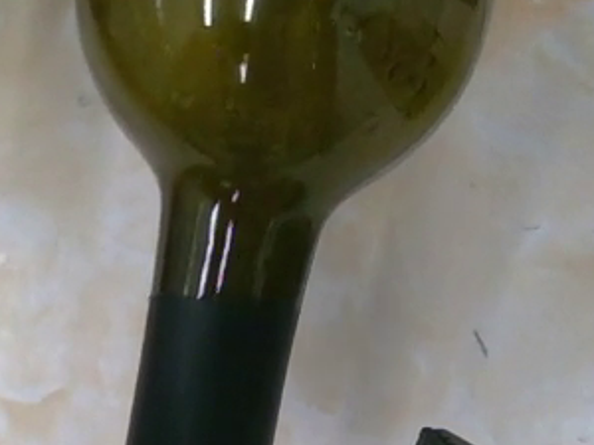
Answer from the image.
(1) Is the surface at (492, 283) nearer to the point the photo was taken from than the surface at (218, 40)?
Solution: no
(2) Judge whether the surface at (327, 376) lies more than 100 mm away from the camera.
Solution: yes
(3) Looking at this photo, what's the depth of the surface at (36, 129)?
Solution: Roughly 248 mm from the viewpoint.
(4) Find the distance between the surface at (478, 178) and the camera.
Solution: That's 235 mm.
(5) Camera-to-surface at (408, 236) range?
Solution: Estimated at 236 mm.
